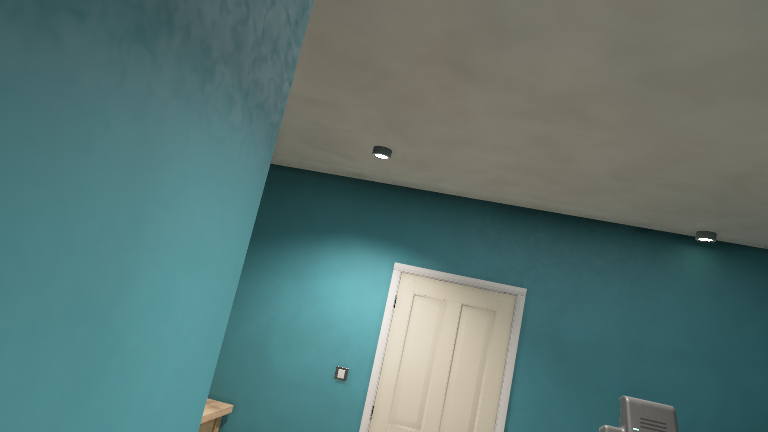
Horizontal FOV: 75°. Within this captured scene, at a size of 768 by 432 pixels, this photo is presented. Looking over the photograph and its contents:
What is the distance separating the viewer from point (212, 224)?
2.201 ft

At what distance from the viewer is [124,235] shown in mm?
506

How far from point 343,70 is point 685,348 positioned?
2.719 meters

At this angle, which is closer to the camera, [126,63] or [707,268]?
[126,63]

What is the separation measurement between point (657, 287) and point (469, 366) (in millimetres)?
1311

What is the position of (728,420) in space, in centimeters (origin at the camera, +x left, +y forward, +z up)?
(-206.7, 302.2, -122.7)

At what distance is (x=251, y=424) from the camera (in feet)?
11.175

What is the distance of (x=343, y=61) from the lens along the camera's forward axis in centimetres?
195.9

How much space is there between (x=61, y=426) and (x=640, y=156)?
2.319m

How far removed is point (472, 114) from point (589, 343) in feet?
6.167

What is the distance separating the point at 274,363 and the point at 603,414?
2.156 meters

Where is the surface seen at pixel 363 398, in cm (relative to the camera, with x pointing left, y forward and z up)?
(13.6, 334.2, -121.1)

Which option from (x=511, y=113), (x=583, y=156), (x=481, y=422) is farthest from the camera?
(x=481, y=422)

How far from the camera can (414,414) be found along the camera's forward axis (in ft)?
10.766

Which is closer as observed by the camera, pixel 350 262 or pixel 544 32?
pixel 544 32

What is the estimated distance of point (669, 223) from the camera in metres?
3.115

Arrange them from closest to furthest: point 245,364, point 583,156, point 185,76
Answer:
point 185,76 < point 583,156 < point 245,364

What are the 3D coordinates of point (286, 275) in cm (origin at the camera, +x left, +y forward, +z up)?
(69.7, 359.9, -42.5)

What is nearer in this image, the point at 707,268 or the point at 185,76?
the point at 185,76

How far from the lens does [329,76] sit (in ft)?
6.942

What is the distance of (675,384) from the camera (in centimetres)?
310.4

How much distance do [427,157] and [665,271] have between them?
1757mm

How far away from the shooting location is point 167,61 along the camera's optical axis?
522 mm
